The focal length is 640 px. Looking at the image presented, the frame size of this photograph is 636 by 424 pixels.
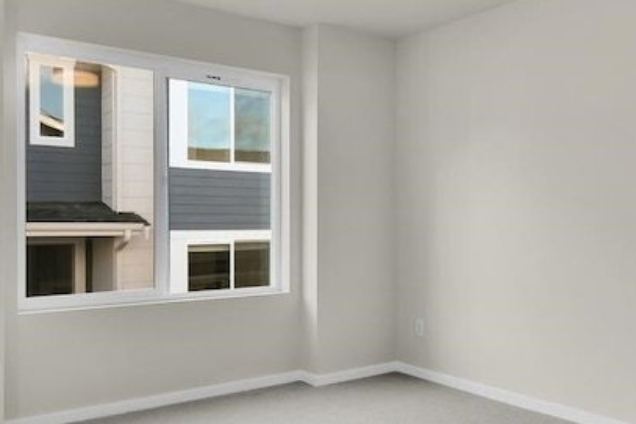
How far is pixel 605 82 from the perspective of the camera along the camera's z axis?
11.5 ft

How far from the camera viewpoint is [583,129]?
3.62m

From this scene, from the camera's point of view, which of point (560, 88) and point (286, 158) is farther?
point (286, 158)

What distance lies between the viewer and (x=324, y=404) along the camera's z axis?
4155 millimetres

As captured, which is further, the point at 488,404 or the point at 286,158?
the point at 286,158

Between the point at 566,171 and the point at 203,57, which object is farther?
the point at 203,57

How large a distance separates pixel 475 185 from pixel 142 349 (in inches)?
95.1

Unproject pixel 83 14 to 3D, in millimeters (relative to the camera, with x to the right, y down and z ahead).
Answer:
(-1379, -1169, 3979)

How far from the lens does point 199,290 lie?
14.8 feet

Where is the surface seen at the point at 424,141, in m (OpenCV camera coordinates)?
(0.80, -0.53, 4.78)

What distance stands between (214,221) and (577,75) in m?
2.57

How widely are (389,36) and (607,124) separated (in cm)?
203

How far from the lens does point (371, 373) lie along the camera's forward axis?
4.88 metres

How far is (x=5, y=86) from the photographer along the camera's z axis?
12.3 feet

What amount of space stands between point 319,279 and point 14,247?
1.94 meters

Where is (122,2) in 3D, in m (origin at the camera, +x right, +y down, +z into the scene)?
(-1.19, -1.29, 4.11)

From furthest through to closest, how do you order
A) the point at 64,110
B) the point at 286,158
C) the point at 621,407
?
1. the point at 286,158
2. the point at 64,110
3. the point at 621,407

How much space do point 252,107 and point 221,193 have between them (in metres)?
0.69

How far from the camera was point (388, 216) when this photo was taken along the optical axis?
5.01 m

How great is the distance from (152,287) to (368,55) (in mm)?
2303

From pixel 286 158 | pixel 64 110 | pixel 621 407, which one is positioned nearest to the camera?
pixel 621 407

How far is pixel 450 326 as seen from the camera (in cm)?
454

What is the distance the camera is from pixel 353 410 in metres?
4.00
